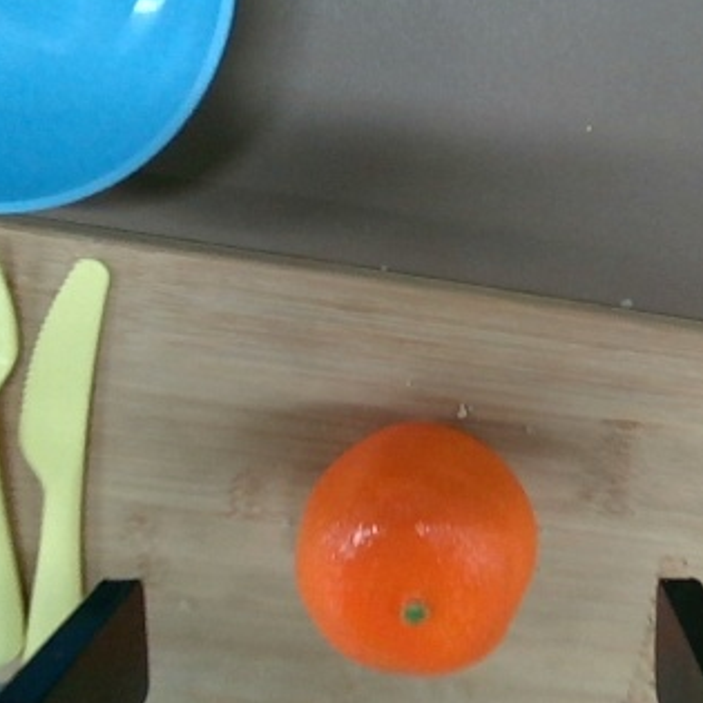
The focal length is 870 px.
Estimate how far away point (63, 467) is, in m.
0.287
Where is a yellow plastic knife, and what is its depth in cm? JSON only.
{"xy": [65, 349], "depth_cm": 27.8}
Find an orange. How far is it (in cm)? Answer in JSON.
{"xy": [418, 523], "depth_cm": 24.5}
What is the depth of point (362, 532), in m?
0.246
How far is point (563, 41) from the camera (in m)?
0.277
